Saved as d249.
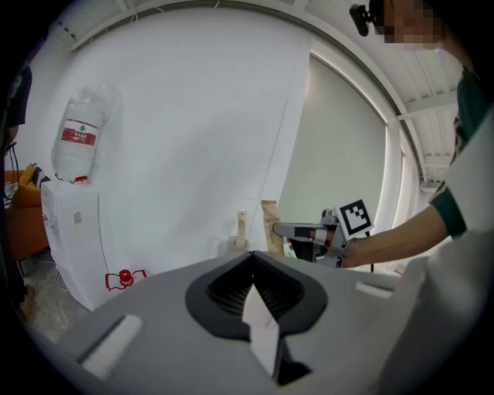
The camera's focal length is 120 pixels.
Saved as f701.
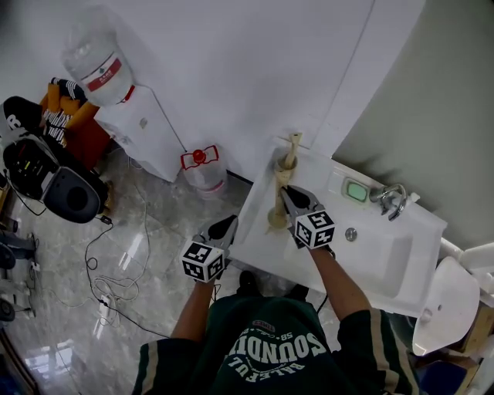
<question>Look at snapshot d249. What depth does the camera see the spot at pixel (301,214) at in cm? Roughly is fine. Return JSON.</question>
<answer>{"value_cm": 75}</answer>
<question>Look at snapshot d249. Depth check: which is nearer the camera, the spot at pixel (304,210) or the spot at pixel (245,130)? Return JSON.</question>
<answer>{"value": "spot at pixel (245,130)"}</answer>
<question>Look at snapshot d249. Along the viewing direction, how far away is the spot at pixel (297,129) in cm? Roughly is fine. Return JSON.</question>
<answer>{"value_cm": 52}</answer>
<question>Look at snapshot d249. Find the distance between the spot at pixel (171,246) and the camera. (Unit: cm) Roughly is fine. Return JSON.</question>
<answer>{"value_cm": 47}</answer>
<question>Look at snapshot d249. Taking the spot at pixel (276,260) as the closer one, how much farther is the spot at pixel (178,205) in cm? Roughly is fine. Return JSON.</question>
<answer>{"value_cm": 38}</answer>
